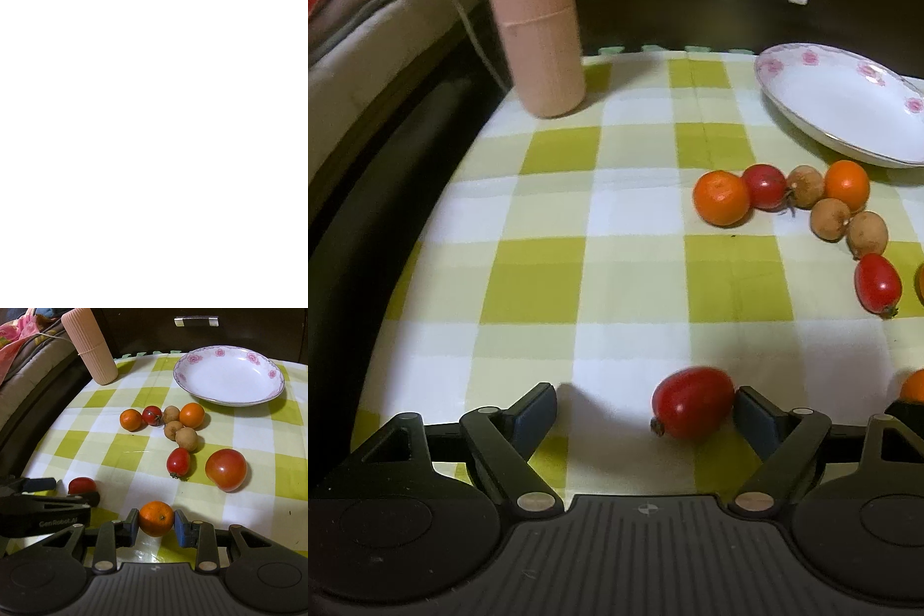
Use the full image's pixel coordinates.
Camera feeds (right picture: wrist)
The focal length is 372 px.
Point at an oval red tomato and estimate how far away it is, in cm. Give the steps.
Location: (692, 402)
Edge pixels: (652, 394), (730, 411)
Size in the image = √((730 - 652)² + (411 - 394)²) = 80 px
True size ≈ 3.1 cm
Depth = focal length · true size / size in the image = 372 · 3.1 / 80 = 14.4 cm
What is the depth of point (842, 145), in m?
0.202
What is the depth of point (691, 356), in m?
0.173
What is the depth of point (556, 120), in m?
0.265
